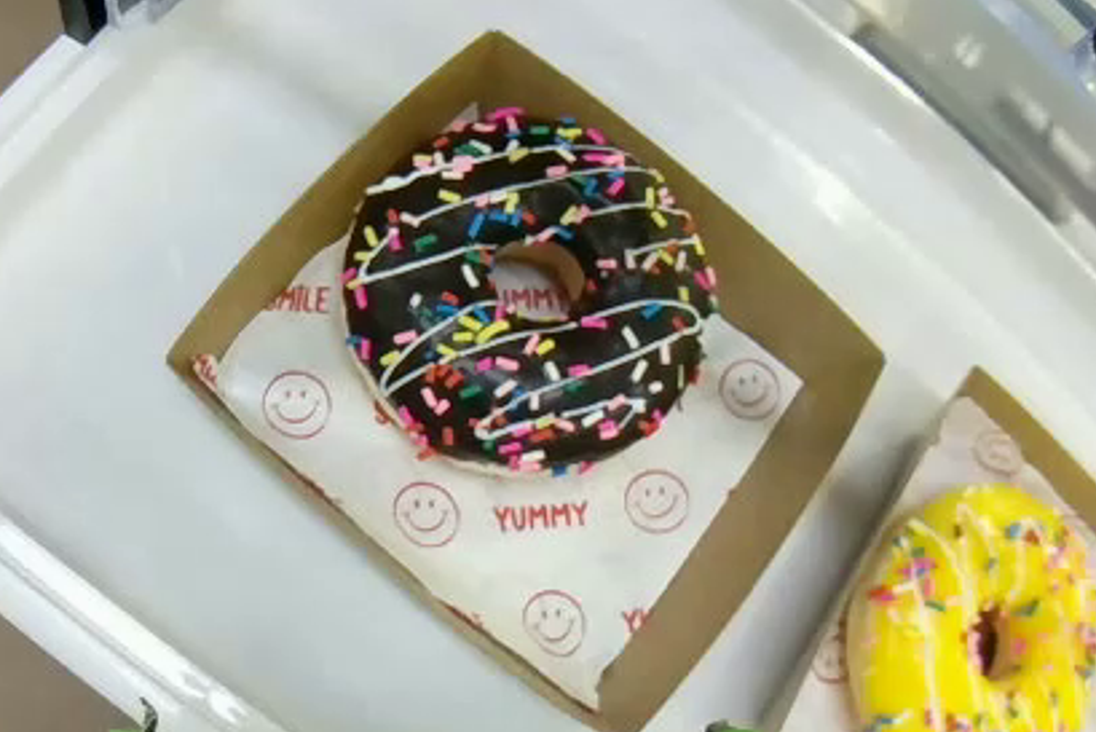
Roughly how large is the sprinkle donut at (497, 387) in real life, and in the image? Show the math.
Real size ≈ 8.8 cm
Edges: (444, 136), (610, 454)
Size in the image = √((610 - 444)² + (454 - 136)²) = 359 px
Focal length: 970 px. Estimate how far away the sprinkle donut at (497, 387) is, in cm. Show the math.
Depth = focal length × real size / size in the image = 970 × 8.8 / 359 = 23.8 cm
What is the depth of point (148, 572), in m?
0.24
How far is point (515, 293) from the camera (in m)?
0.24
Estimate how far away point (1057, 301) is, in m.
0.29
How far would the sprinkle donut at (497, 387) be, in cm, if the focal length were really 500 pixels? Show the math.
Depth = focal length × real size / size in the image = 500 × 8.8 / 359 = 12.3 cm
